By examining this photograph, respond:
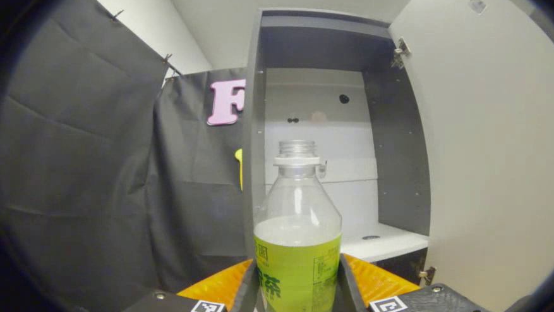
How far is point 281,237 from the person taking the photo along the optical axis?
10.8 cm

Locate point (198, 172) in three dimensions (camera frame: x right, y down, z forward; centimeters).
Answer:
(-38.9, 9.3, 94.5)

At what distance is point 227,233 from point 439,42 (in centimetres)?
104.9

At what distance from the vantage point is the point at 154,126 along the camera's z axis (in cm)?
100.7

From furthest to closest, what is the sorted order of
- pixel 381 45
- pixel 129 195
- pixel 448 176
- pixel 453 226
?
1. pixel 129 195
2. pixel 381 45
3. pixel 448 176
4. pixel 453 226

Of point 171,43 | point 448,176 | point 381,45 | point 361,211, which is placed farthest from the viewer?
point 171,43

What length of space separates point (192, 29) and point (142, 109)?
5.841 ft

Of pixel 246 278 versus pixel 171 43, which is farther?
pixel 171 43

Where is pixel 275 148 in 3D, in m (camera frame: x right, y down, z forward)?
(-0.004, -0.026, 0.614)

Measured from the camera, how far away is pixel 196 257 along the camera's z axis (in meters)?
0.82

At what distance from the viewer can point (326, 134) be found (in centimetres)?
62.5

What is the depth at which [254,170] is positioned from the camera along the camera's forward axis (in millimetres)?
334

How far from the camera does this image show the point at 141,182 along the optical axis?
862mm

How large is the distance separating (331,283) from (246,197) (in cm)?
20.9

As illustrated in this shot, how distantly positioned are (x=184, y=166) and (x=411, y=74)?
1022mm

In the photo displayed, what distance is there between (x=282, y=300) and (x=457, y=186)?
1.124ft

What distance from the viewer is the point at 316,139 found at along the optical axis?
62.1cm

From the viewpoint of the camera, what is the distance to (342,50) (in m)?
0.52

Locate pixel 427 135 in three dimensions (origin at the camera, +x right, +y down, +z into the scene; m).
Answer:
(0.314, -0.047, 0.337)

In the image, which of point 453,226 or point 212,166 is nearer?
point 453,226

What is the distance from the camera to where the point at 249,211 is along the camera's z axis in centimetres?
29.7

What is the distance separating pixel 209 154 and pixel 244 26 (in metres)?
1.98

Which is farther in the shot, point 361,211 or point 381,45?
point 361,211
